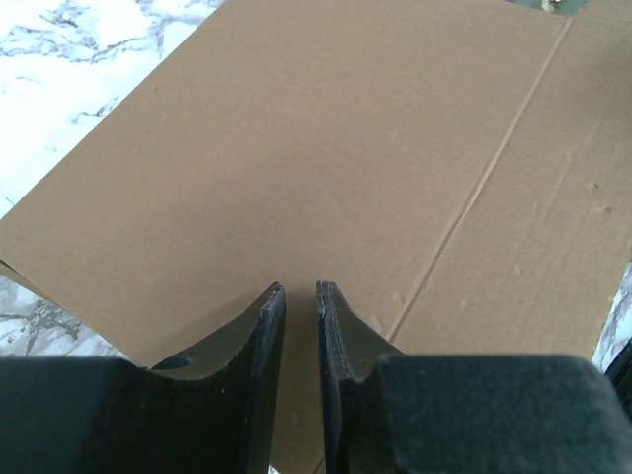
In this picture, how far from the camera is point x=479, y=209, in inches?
7

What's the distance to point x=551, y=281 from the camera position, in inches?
6

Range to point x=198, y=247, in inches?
7

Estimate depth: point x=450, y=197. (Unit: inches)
7

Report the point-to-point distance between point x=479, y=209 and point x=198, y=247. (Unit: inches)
5

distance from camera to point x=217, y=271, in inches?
7

